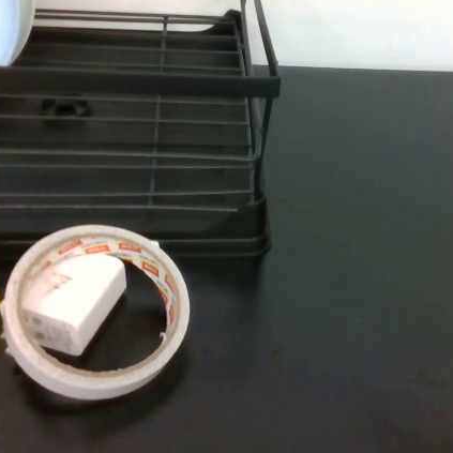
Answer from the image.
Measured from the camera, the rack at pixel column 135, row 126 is 52.4 centimeters away.
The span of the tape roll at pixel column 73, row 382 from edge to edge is 9.4 centimeters.
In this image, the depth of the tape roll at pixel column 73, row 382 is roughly 32.0 centimeters.
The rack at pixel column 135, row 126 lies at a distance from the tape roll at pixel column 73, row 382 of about 25.5 centimeters.
